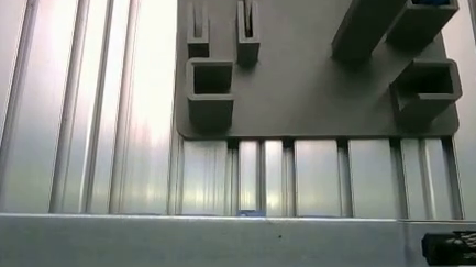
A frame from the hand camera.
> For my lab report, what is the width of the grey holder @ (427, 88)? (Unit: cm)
4.6 cm.
